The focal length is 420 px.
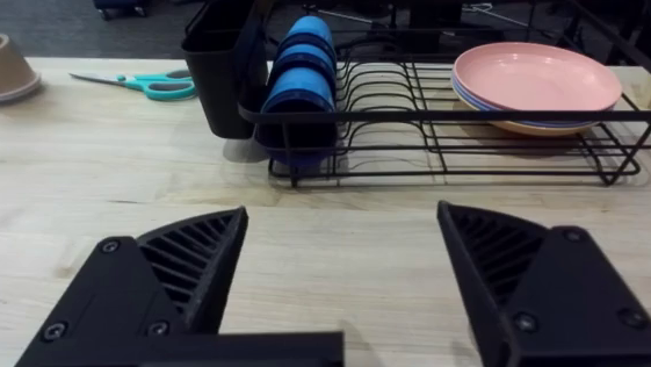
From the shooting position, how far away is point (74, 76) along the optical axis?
62.2 cm

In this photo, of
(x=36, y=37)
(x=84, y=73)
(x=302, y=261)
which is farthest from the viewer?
(x=36, y=37)

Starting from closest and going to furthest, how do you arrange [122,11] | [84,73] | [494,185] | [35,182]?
[494,185], [35,182], [84,73], [122,11]

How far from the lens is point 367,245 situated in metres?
0.367

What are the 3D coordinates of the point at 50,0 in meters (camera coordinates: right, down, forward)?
(-2.339, -1.560, 3.637)

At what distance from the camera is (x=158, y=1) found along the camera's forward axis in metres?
3.509

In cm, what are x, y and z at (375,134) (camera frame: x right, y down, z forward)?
(5.8, -5.7, 48.9)

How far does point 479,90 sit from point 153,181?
0.381m

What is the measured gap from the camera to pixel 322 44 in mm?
482

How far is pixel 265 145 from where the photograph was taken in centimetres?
40.1

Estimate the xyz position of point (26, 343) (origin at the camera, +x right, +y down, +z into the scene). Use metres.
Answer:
(-0.215, 0.115, 0.314)

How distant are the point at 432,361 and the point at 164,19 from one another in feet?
11.378

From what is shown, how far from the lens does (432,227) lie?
380 mm

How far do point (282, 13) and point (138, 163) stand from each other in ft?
9.761

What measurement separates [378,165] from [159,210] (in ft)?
0.729

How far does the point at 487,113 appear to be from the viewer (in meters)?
0.344

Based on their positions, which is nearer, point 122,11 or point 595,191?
point 595,191

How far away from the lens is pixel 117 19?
3248mm

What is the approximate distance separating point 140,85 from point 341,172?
1.058 feet

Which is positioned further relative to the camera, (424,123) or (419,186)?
(424,123)

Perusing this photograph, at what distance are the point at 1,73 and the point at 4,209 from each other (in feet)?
0.783

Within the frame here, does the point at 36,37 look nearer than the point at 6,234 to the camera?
No

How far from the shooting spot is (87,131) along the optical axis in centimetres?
51.5
